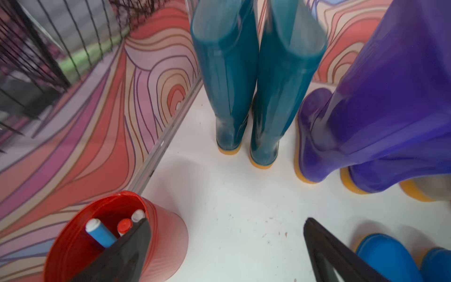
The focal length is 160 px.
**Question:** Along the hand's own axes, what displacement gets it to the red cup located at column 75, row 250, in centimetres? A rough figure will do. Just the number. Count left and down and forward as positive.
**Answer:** 17, 10, 4

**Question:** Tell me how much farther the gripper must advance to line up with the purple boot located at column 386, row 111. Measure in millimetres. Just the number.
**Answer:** 77

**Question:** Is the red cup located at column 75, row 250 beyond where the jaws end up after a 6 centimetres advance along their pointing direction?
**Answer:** No

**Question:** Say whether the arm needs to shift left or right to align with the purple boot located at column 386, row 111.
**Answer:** right

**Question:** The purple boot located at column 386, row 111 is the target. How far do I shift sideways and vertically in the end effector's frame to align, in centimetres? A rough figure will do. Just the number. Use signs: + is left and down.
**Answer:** -15, -4

